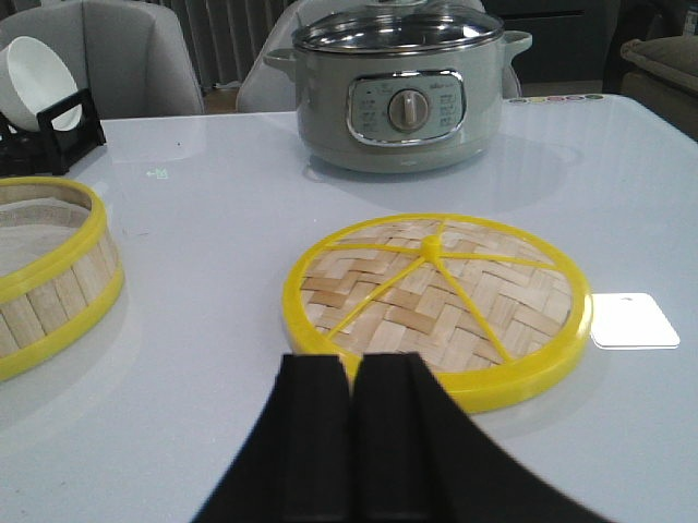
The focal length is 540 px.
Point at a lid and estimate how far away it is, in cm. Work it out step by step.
Position in the image: (471, 293)
Edge pixels: (297, 264), (583, 345)
Size in pixels = sqrt((583 - 297)^2 + (345 - 264)^2) = 297 px
True size ≈ 20.9 cm
Depth = focal length * true size / size in pixels = 540 * 20.9 / 297 = 38.0 cm
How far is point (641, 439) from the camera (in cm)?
28.8
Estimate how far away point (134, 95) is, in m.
0.976
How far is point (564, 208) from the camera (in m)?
0.518
